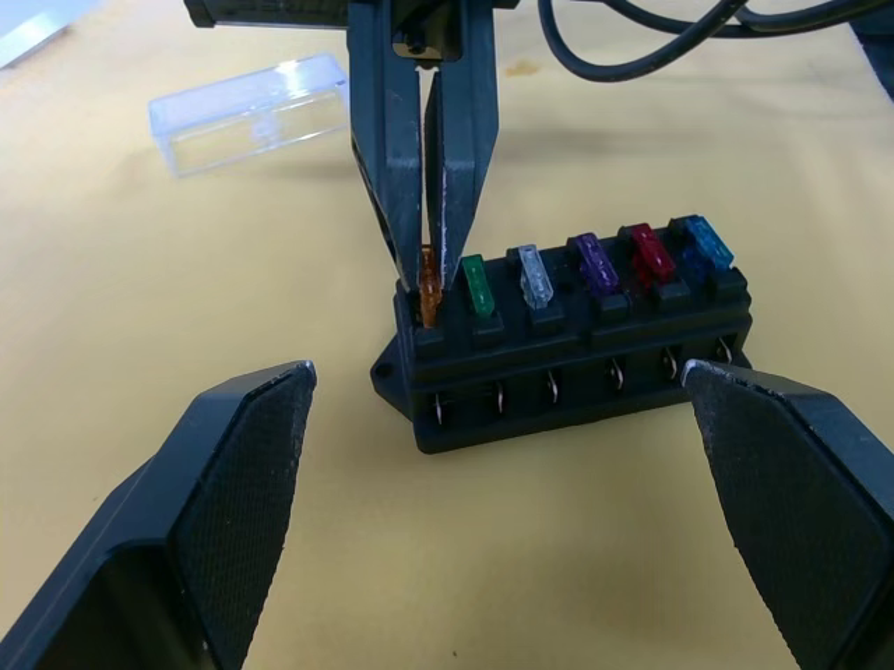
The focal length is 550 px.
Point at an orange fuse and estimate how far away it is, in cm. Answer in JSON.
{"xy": [429, 296], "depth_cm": 14.0}
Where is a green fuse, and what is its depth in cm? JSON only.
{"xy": [478, 286], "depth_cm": 14.5}
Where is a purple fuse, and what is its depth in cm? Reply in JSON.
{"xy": [597, 264], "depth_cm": 14.8}
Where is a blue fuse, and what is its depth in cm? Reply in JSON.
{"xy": [699, 244], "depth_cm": 15.0}
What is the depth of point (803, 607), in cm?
7.0
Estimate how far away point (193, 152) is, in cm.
26.7
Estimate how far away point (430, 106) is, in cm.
13.8
